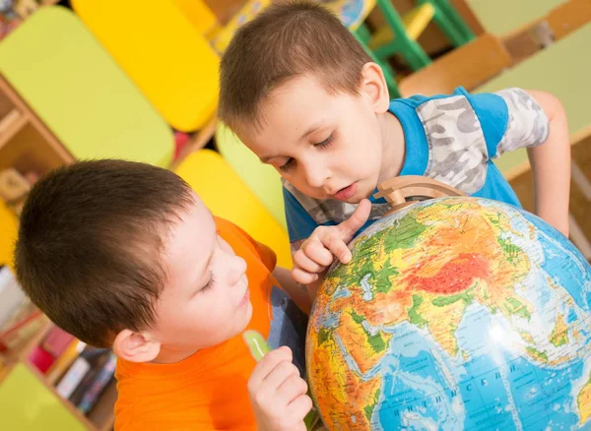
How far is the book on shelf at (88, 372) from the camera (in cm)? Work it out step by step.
Endpoints: (108, 350), (68, 400)
True size ≈ 30.1 cm
Size in pixels = √((108 − 68)² + (400 − 350)²) = 64 px
Focal length ≈ 530 px
Depth = focal length × true size / size in pixels = 530 × 30.1 / 64 = 249.3 cm
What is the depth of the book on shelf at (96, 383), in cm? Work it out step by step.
Endpoints: (116, 358), (80, 411)
True size ≈ 30.8 cm
Size in pixels = √((116 − 80)² + (411 − 358)²) = 64 px
Depth = focal length × true size / size in pixels = 530 × 30.8 / 64 = 255.1 cm
